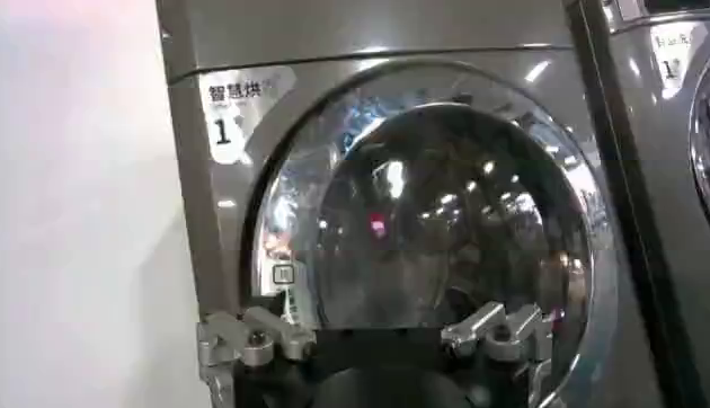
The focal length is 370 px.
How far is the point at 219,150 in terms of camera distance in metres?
0.500

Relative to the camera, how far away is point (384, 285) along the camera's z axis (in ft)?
1.821

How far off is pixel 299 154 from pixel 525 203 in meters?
0.365

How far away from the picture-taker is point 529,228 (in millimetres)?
591

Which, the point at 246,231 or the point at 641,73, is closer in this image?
the point at 246,231

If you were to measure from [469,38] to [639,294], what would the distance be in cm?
55.6

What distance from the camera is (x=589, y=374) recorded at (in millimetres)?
549

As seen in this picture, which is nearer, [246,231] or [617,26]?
[246,231]

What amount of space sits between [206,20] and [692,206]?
2.839 feet

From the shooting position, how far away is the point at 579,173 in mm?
581

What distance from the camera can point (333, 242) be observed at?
0.536 meters

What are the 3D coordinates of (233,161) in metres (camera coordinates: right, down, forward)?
(-0.163, -0.057, 0.502)

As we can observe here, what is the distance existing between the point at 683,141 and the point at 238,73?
78.7cm

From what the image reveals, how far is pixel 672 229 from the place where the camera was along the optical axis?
657 millimetres

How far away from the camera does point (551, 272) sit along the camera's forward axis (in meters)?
0.580

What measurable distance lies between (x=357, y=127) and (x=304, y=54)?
0.132 meters

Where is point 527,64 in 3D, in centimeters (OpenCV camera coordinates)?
(28.7, -23.1, 61.8)

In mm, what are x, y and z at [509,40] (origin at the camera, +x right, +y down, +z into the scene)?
(257, -272, 618)

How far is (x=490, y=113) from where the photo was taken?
0.573 m

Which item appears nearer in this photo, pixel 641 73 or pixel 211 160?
pixel 211 160

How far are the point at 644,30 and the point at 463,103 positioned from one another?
425 millimetres
